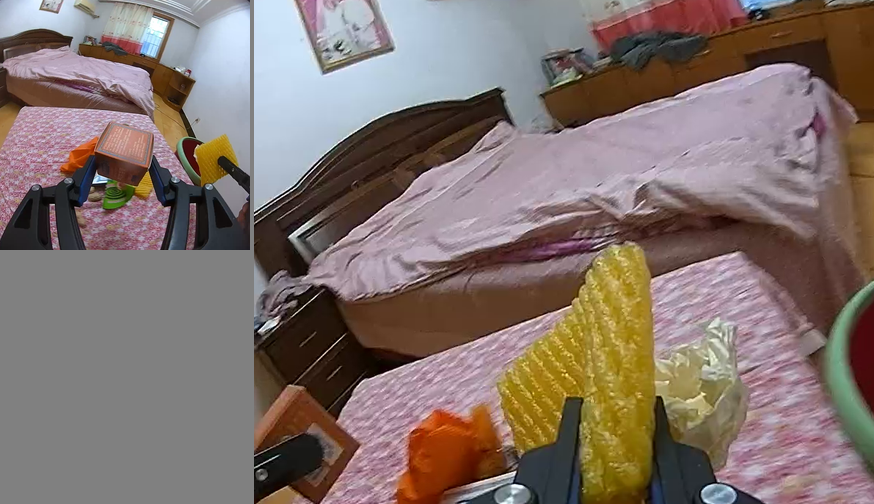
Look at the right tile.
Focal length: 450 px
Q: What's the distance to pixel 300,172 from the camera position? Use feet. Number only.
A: 6.8
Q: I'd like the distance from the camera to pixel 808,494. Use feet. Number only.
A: 0.7
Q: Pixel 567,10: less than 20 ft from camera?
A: yes
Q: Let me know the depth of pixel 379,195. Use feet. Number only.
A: 7.7
